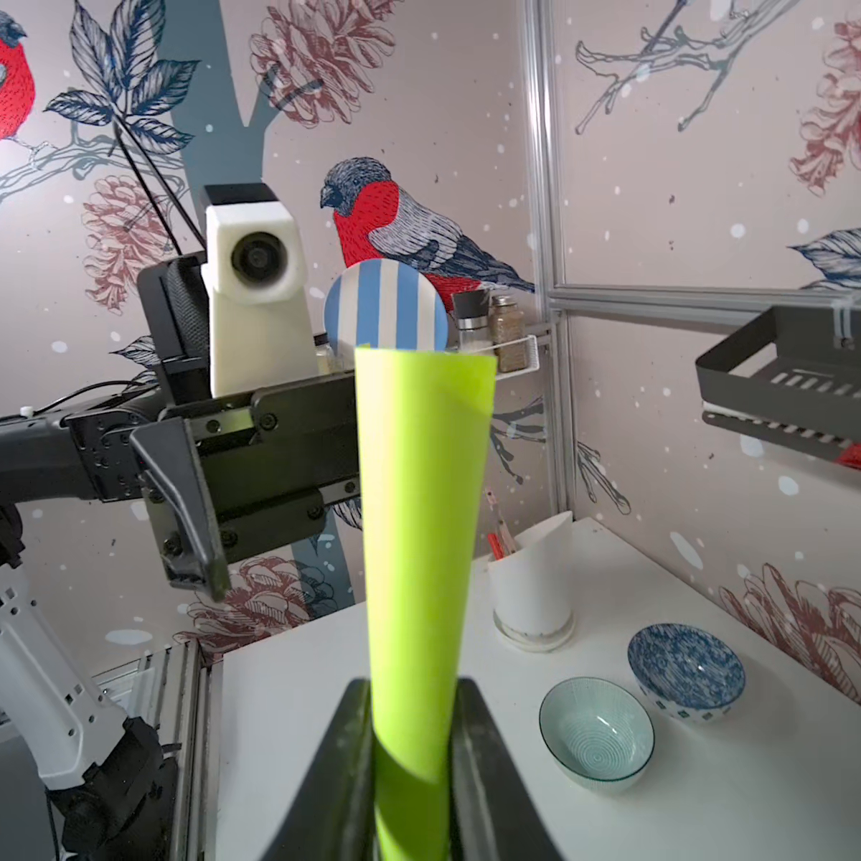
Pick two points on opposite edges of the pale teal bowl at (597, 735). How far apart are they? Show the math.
Actual size ≈ 10.2 cm
Edges: (562, 763), (630, 695)
Size in pixels = √((630 − 562)² + (763 − 695)²) = 96 px
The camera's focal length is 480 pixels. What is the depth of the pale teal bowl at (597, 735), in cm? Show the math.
Distance from the camera = focal length × actual size / size in pixels = 480 × 10.2 / 96 = 51.0 cm
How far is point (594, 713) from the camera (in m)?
0.543
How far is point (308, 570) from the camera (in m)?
0.864
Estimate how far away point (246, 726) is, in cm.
64.4
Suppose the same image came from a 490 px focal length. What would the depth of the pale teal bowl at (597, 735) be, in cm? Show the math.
Distance from the camera = focal length × actual size / size in pixels = 490 × 10.2 / 96 = 52.1 cm
